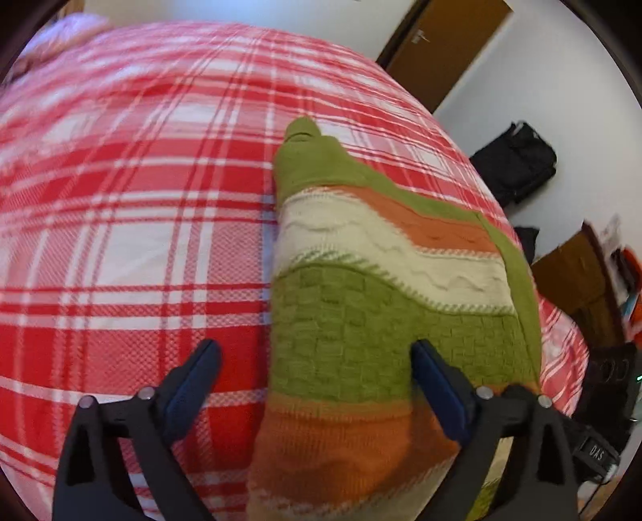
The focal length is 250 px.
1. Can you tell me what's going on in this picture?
A gripper with two dark jaws is held over a folded green, orange and cream knit item lying on a bed in a room with a door and a black bag on the wall.
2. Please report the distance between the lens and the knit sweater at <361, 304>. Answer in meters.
0.099 m.
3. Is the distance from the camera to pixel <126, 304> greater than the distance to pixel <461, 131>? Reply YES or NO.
NO.
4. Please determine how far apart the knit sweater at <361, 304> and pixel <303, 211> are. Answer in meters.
0.052 m.
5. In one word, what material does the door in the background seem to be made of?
Wood
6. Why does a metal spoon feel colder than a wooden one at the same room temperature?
Metal conducts heat away from your hand faster than wood does.
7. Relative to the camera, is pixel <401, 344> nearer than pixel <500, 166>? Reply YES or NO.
YES.
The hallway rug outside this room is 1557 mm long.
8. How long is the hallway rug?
1557 mm
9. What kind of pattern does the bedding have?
It has a plaid pattern of crossing red and white lines.
